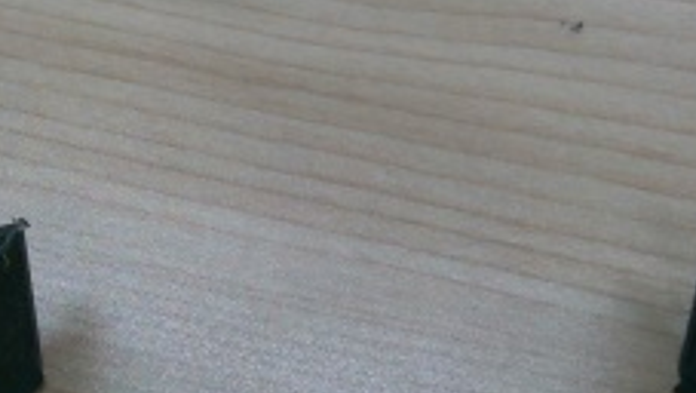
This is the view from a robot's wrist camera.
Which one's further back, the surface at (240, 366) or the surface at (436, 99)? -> The surface at (436, 99).
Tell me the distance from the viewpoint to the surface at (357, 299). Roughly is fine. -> 0.10 m.
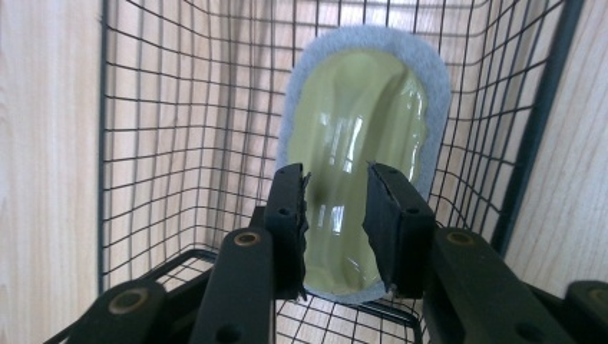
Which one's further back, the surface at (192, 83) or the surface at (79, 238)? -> The surface at (79, 238).
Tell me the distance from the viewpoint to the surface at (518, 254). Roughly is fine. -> 0.16 m.
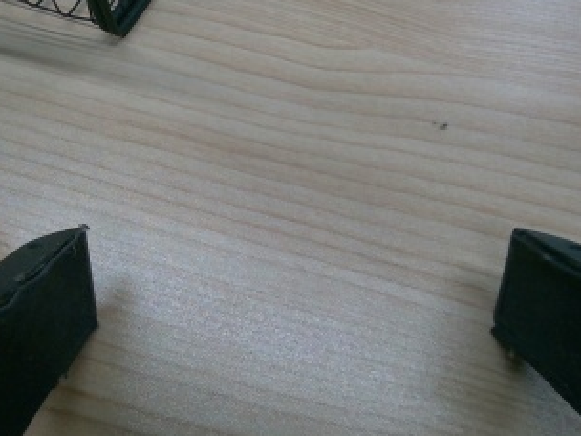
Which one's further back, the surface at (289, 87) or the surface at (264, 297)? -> The surface at (289, 87).
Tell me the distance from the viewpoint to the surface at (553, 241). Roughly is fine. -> 0.08 m.
